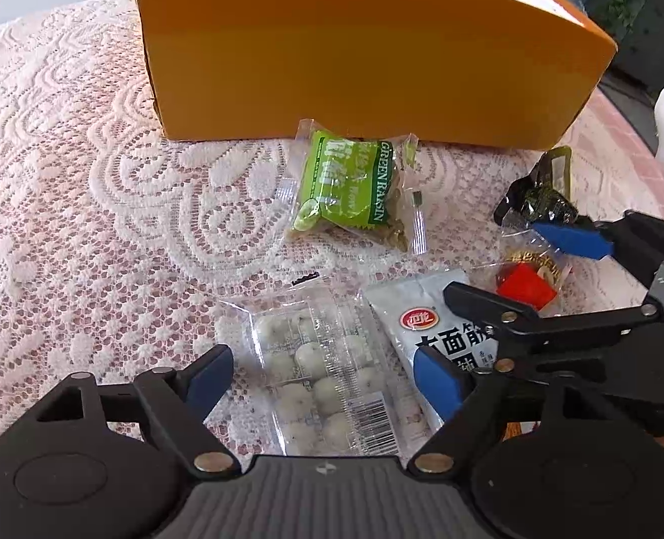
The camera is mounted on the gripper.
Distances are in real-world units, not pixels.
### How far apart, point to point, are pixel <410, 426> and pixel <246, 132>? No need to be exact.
Around 185 mm

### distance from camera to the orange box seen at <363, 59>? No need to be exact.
Around 176 mm

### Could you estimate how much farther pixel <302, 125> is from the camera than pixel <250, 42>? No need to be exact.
Around 41 mm

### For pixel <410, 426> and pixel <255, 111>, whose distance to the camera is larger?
Pixel <255, 111>

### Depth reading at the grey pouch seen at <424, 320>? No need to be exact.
Around 172 mm

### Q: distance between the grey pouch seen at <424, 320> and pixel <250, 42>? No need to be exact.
Around 160 mm

